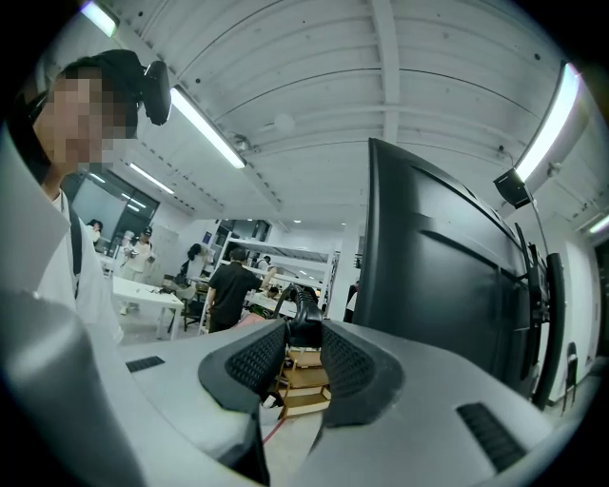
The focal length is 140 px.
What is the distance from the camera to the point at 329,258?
1.741 meters

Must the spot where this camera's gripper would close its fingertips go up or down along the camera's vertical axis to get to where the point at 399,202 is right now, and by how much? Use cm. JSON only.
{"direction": "up", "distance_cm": 12.1}

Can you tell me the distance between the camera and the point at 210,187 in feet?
8.806

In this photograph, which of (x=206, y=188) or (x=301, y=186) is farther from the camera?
(x=206, y=188)

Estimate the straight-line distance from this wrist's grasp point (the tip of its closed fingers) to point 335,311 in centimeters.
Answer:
203.8

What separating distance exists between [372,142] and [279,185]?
7.584 ft

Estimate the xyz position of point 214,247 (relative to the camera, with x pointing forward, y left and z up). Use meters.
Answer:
(4.539, 3.171, 0.044)

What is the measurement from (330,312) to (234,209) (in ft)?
10.694

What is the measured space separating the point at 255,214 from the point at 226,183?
931mm

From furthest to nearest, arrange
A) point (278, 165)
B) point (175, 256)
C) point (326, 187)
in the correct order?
point (175, 256) → point (326, 187) → point (278, 165)

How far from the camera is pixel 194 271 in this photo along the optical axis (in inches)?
160.96

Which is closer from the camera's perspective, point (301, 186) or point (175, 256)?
point (301, 186)

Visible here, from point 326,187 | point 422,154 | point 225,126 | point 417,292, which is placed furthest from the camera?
point 326,187

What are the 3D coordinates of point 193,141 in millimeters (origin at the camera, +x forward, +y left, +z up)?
(1478, 1628, 1578)

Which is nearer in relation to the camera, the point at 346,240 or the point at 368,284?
the point at 368,284

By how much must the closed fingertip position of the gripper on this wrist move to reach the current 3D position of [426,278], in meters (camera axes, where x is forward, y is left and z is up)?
(0.035, -0.155, 0.018)

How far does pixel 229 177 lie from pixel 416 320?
295.8 centimetres

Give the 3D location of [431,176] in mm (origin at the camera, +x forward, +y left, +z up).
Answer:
(199, -237, 136)

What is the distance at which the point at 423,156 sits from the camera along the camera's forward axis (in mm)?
1124

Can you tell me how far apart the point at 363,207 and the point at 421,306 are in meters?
2.529

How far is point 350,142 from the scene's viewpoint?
1.292 meters

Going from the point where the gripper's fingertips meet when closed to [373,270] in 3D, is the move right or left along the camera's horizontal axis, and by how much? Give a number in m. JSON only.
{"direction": "right", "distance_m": 0.087}

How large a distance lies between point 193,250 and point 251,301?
3.771 meters

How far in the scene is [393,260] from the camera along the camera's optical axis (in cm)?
15.4

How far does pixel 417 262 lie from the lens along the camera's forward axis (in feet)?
0.488

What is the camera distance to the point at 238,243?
7.704 ft

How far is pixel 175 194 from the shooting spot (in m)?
3.094
